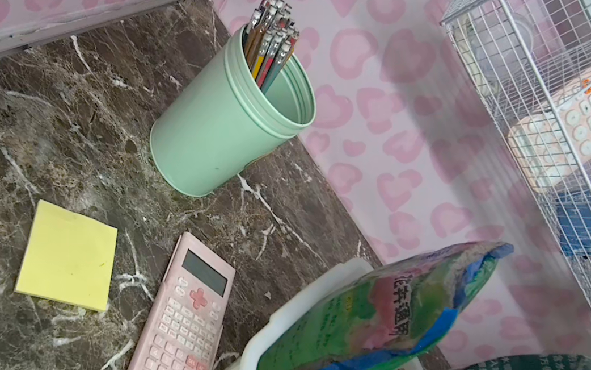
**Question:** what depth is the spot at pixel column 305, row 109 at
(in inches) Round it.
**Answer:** roughly 16 in

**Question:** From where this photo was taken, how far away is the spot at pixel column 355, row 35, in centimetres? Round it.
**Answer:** roughly 64 cm

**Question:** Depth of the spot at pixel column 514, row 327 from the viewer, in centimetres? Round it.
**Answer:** roughly 78 cm

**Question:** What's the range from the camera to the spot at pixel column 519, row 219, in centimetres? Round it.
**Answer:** roughly 70 cm

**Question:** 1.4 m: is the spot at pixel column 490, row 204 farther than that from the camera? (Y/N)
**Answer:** N

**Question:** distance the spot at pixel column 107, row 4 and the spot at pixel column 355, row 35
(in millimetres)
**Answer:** roughly 367 mm

